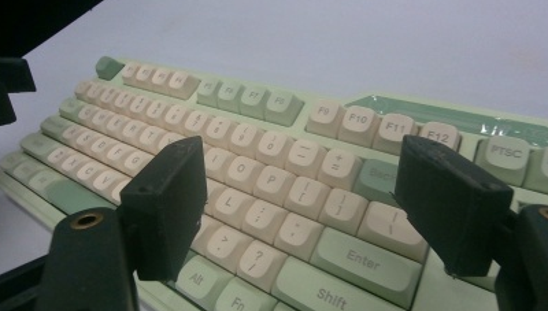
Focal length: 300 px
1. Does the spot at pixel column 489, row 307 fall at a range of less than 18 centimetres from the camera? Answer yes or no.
yes
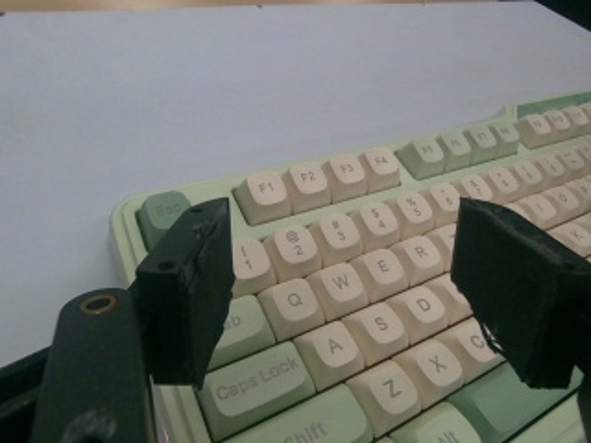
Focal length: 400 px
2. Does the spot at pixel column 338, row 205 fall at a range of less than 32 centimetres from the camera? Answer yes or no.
yes
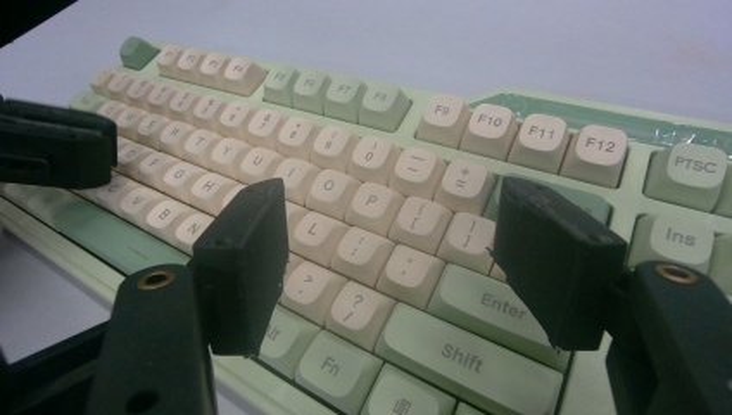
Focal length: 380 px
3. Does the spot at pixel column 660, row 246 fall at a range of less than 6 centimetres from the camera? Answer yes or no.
no
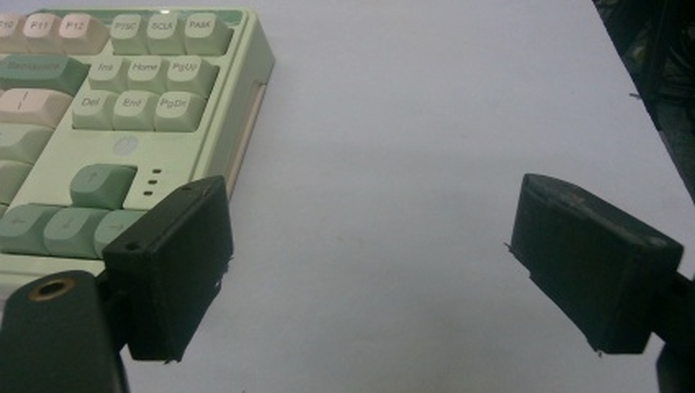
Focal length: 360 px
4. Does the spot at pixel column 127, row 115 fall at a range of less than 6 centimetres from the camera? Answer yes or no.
no
